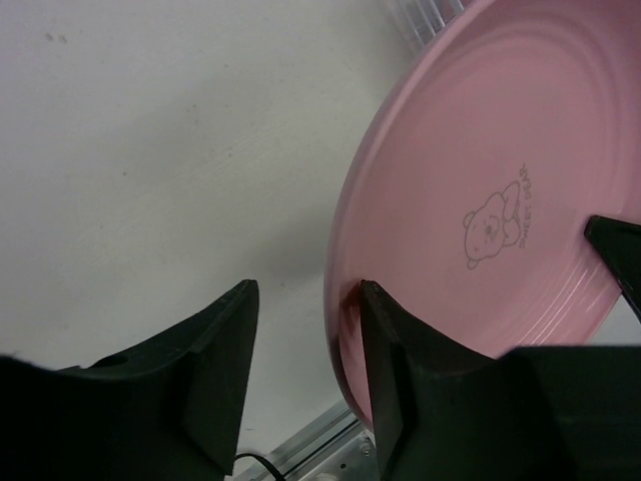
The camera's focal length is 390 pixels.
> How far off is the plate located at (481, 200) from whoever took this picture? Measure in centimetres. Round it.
It's about 18 centimetres away.
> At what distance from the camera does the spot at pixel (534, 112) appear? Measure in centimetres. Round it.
Roughly 17 centimetres from the viewpoint.
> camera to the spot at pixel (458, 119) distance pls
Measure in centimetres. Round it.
I'd say 15 centimetres.
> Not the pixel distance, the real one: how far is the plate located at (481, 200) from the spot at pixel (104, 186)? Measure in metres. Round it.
Straight line: 0.34 metres.
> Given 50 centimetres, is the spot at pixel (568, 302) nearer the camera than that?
yes
